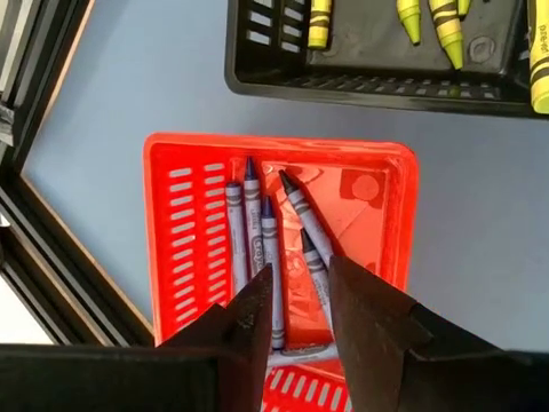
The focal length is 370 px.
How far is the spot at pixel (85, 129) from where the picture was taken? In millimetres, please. 249 mm
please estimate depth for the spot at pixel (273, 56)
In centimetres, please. 15.6 cm
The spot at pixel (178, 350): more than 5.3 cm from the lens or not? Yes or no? no
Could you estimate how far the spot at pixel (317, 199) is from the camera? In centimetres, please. 19.3 cm
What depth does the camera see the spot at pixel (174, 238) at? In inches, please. 7.1 in
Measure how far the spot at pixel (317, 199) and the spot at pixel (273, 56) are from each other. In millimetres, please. 74 mm
